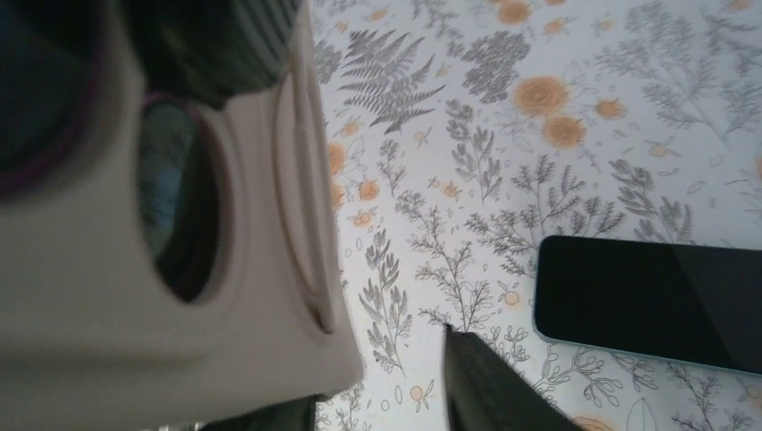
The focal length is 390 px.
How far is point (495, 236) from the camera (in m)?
0.282
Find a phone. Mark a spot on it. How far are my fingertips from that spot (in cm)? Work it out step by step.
Where the fingertips would meet: pixel (390, 356), depth: about 9.5 cm
Phone: pixel (654, 300), depth: about 22.8 cm
Forward = object depth - fingertip depth = 22.8 - 9.5 = 13.3 cm
Right of the fingertips: about 16.0 cm
Down from the fingertips: about 1.5 cm
Straight-line distance = sqrt(forward^2 + right^2 + down^2) = sqrt(13.3^2 + 16.0^2 + 1.5^2) = 20.9 cm
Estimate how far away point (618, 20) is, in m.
0.328
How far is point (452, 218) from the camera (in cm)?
29.9
